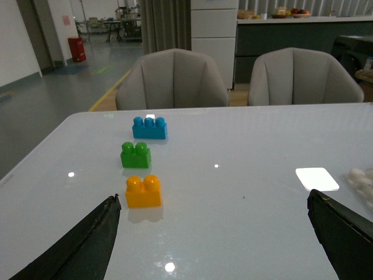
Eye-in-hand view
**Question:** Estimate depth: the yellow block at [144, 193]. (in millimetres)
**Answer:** 425 millimetres

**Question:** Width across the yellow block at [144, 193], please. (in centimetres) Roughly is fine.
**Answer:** 7 centimetres

